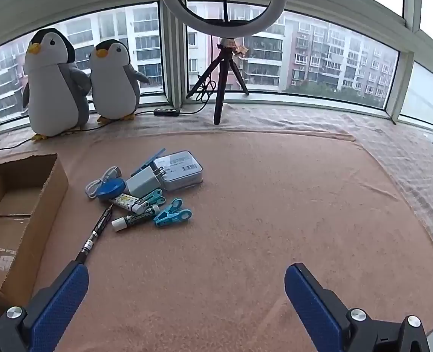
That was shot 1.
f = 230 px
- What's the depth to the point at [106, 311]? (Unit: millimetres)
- 208 mm
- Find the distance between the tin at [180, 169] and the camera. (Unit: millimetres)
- 377 mm
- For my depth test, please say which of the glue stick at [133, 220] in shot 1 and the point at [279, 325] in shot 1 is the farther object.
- the glue stick at [133, 220] in shot 1
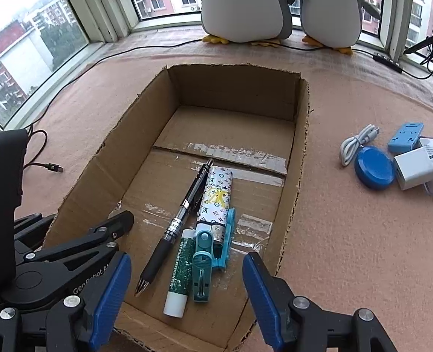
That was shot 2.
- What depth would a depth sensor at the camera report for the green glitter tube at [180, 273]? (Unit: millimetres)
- 164 mm
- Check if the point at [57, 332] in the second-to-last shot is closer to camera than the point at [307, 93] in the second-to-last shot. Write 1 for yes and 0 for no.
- 1
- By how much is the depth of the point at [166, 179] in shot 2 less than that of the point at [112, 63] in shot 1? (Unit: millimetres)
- 231 mm
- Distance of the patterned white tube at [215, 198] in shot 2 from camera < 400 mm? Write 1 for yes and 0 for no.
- 1
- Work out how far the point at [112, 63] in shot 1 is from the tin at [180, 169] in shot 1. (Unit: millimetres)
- 334 mm
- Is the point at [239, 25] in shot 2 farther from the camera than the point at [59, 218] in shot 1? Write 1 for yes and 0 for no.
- 1
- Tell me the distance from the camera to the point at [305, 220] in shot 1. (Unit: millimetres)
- 339 mm
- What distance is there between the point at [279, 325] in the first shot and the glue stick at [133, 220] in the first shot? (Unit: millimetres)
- 233 mm
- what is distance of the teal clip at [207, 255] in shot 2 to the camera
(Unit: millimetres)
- 158 mm
